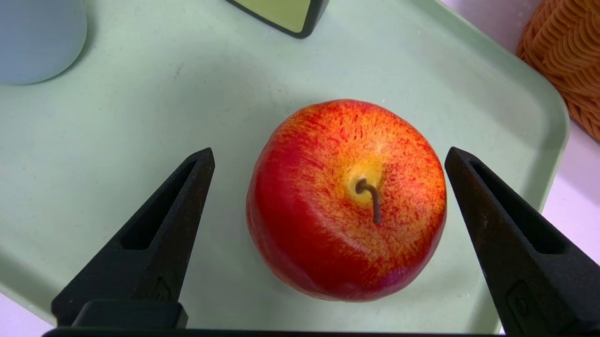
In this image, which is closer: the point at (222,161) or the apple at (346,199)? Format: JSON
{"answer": "apple at (346,199)"}
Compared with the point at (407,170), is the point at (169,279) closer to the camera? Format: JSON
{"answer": true}
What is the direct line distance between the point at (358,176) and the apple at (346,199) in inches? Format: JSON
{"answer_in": 0.4}
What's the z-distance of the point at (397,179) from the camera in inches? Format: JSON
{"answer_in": 4.1}
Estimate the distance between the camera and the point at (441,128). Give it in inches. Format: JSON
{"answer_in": 7.6}
